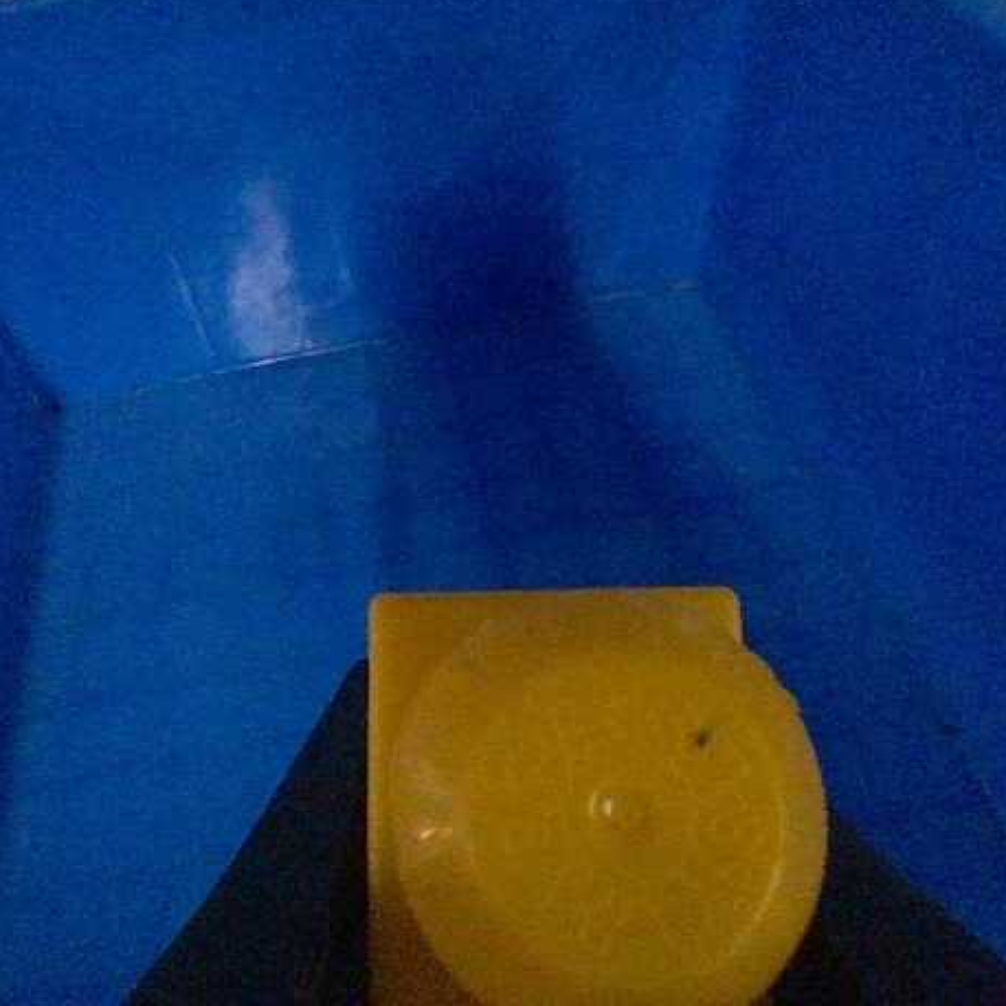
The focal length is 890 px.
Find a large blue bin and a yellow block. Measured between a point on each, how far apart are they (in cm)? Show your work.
Large blue bin: pixel (176, 313), depth ≈ 37.4 cm
Yellow block: pixel (600, 809), depth ≈ 6.3 cm
Gap across the image ≈ 15.9 cm
Depth gap = 37.4 − 6.3 = 31.1 cm
Total distance = √(gap across the image² + depth gap²) = √(15.9² + 31.1²) = 34.9 cm
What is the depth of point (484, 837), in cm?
6.4
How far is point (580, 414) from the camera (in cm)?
36.1
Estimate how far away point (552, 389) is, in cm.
37.1
